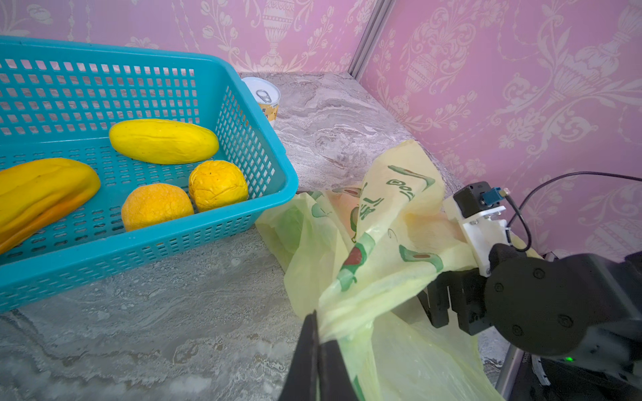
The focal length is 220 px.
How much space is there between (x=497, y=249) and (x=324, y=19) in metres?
0.642

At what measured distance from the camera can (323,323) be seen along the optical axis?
85 mm

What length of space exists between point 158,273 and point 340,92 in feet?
1.934

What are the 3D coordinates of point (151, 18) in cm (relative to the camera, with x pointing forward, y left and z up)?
(39.9, 29.7, 29.6)

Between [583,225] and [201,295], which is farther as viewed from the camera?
[583,225]

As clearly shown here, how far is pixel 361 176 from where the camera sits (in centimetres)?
46.1

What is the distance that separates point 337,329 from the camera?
0.089 meters

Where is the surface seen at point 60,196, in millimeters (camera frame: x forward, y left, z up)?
(226, 260, 0)

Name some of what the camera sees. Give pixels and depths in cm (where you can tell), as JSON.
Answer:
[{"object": "plastic bag", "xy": [392, 243]}, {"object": "marble table", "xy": [174, 312], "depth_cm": 23.2}, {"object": "teal basket", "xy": [243, 87], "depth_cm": 31.8}]

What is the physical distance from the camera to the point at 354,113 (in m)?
0.606

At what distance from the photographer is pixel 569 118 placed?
45.9 cm

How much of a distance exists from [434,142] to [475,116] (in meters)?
0.117

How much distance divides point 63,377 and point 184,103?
318 mm

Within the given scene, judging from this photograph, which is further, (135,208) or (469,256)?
(135,208)

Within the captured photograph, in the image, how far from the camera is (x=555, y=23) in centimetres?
44.0

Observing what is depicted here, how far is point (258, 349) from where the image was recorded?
0.238 m

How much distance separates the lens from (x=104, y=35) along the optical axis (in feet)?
1.251

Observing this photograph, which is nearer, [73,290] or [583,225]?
[73,290]
